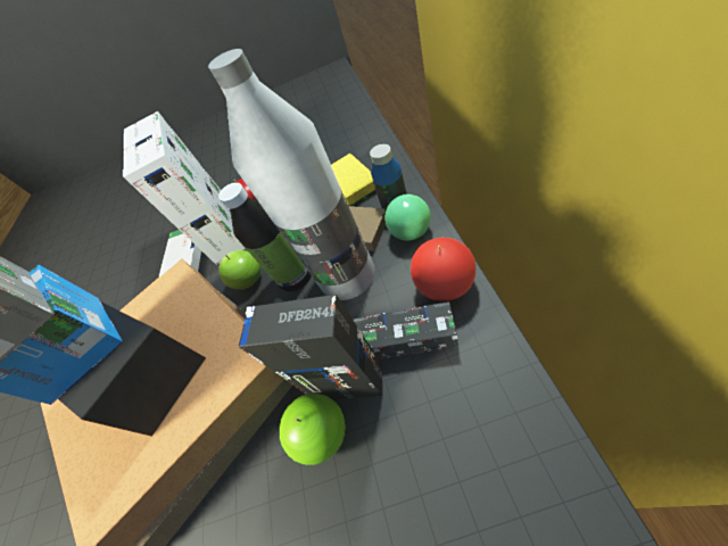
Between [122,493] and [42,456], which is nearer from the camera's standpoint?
[122,493]

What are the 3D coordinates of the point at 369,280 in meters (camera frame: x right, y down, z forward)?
(0.007, 0.011, 0.484)

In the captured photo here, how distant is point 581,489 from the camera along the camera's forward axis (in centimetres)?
30.1

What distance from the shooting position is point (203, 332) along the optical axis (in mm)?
418

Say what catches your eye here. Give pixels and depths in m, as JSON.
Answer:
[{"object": "ball", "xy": [407, 217], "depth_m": 0.467}, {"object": "bottle", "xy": [386, 175], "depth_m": 0.494}, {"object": "box", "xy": [178, 185], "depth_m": 0.488}]

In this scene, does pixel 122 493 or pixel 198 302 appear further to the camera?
pixel 198 302

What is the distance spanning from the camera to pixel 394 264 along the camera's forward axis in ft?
1.640

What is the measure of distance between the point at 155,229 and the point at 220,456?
54.6 centimetres

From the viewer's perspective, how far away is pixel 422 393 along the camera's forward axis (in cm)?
38.5

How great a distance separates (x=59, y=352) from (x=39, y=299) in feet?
0.162

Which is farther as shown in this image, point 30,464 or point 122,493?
point 30,464

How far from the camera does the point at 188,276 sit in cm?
48.5

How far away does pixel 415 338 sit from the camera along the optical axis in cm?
38.7

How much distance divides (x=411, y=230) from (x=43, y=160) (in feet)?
3.712

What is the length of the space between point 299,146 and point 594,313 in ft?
2.145

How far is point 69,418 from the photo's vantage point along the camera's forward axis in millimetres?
400

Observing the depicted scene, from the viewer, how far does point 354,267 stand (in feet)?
1.456

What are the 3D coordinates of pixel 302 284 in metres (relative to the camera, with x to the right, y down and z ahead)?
(-0.095, 0.018, 0.520)
